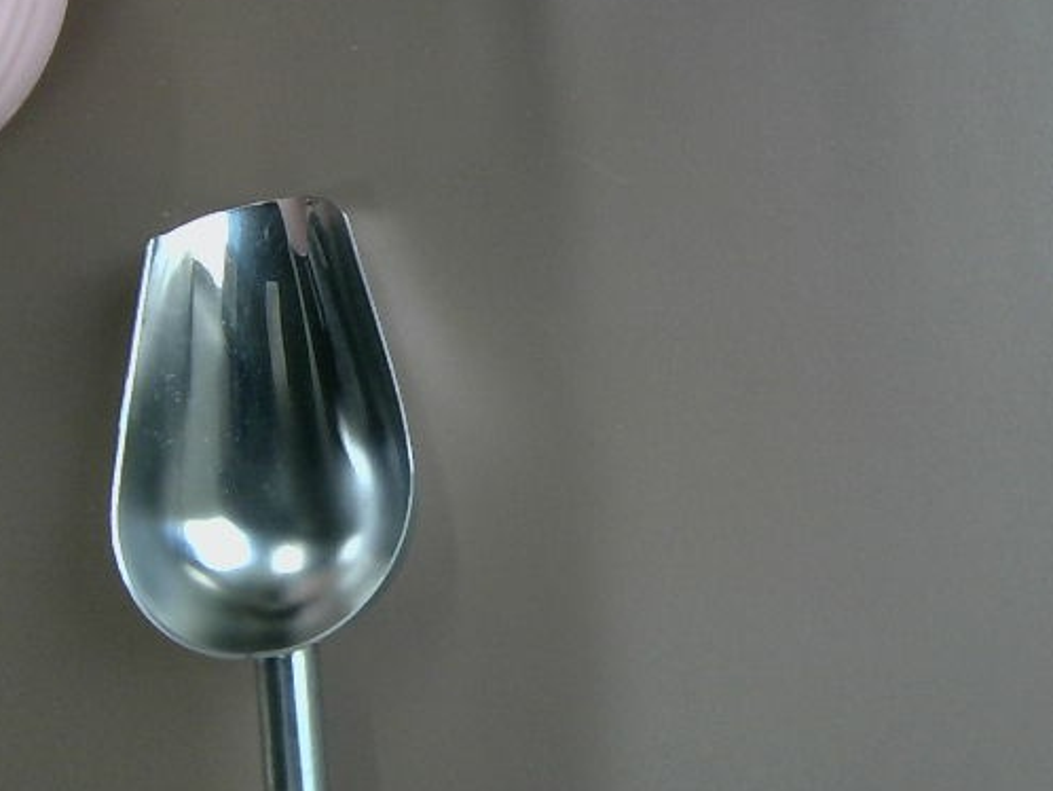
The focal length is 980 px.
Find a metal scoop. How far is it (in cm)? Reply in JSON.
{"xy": [263, 453], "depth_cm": 31.8}
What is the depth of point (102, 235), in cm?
34.8
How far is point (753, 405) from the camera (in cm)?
33.2
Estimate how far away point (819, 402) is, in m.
0.330
